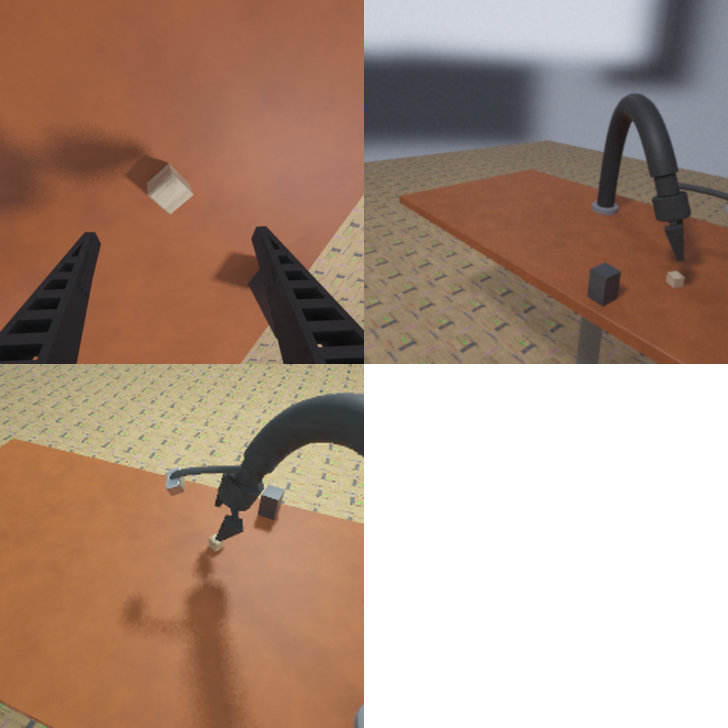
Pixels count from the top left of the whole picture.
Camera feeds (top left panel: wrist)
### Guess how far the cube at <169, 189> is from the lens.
About 6.7 in.

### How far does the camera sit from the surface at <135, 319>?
The camera is 10.4 in from the surface at <135, 319>.

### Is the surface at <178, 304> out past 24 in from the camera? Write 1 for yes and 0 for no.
0

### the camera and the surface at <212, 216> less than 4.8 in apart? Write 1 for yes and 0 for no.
0

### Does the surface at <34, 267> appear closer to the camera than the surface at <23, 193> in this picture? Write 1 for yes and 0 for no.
0

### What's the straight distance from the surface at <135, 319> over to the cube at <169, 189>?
Straight line: 7.5 in.

